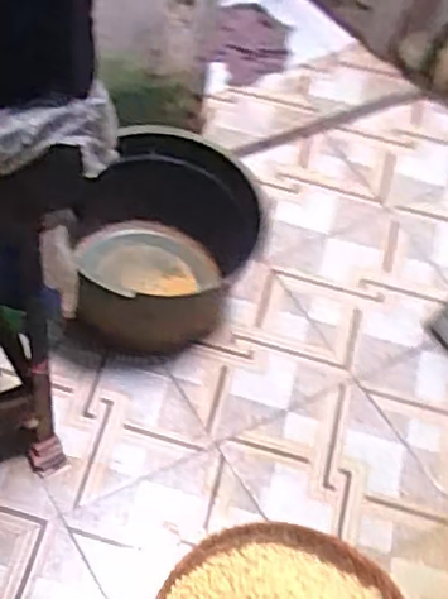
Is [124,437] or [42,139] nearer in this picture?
[42,139]

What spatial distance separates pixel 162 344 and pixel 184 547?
47.0cm

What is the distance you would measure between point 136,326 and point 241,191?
426 mm

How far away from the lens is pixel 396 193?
233.7 centimetres

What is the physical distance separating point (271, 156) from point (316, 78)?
0.306 m

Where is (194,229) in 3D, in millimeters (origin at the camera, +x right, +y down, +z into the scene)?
(-79, -162, 1943)

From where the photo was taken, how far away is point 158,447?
65.81 inches

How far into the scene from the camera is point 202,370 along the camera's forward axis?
1813mm

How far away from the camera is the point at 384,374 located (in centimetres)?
193.2

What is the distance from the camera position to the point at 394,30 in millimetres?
2543

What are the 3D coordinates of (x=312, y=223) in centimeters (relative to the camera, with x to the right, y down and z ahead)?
(22.8, -19.0, 220.1)

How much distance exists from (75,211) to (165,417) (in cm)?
74.4

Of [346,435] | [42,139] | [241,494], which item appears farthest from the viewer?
[346,435]

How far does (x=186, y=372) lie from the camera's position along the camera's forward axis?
180.5 centimetres

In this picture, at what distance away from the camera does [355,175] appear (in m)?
2.357

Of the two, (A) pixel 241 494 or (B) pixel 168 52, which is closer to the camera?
(A) pixel 241 494

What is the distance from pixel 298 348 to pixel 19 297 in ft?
2.956

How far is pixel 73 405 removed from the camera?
1666 mm

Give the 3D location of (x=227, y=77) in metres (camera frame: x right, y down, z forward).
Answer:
(-0.007, -0.612, 2.375)

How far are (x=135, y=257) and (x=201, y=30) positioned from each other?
1.700 feet

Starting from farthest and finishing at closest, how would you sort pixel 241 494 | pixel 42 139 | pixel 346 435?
pixel 346 435 → pixel 241 494 → pixel 42 139

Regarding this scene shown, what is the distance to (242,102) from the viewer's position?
7.757 ft

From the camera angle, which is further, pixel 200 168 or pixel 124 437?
pixel 200 168
